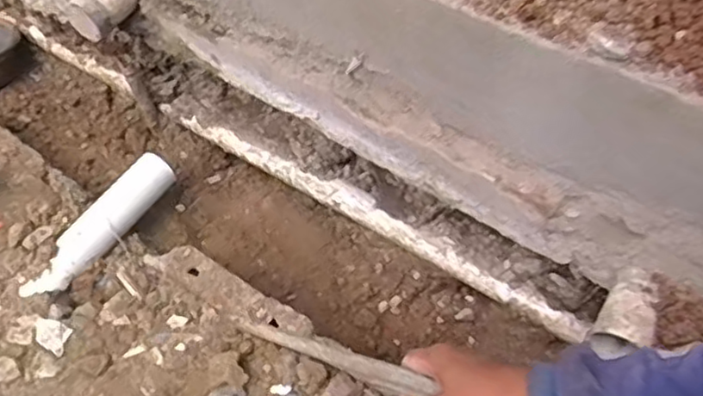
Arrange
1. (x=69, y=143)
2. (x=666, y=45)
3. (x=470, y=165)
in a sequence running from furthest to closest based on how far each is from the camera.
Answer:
(x=69, y=143) > (x=470, y=165) > (x=666, y=45)

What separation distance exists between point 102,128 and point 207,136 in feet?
1.314

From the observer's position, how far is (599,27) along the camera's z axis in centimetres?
115.9

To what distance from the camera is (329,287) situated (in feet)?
6.235

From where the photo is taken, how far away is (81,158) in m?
2.197

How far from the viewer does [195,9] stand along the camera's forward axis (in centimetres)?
177.0

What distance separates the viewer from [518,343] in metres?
1.733

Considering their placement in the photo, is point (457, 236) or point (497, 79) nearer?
point (497, 79)

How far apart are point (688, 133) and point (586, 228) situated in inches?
14.15

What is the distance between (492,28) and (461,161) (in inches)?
14.48

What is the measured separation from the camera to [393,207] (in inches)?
73.71

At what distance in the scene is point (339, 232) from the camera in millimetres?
1969

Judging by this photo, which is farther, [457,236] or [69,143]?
[69,143]

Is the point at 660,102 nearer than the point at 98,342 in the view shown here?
Yes

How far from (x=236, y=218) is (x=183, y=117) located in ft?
1.252

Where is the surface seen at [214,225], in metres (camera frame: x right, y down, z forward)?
(-0.413, 0.081, 2.054)

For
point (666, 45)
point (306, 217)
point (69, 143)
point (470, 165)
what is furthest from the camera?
point (69, 143)

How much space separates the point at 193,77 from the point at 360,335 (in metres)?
0.944

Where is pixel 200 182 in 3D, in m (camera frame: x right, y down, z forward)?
(-0.470, -0.050, 2.127)

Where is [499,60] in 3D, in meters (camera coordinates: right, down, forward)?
(0.280, -0.260, 1.295)

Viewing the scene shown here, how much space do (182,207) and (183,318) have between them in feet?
1.747

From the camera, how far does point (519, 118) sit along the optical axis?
1383 millimetres

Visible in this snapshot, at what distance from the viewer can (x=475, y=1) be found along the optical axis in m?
1.236
